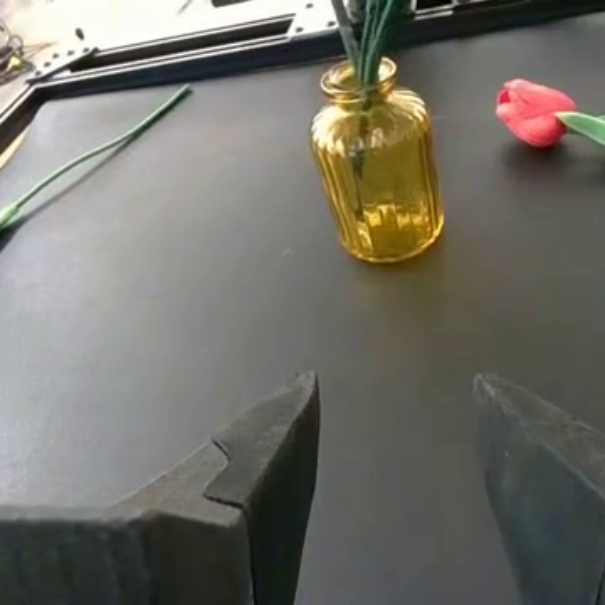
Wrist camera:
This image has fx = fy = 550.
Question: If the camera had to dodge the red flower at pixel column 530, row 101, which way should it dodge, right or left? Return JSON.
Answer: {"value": "left"}

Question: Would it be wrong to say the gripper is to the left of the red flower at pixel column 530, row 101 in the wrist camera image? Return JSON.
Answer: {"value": "no"}

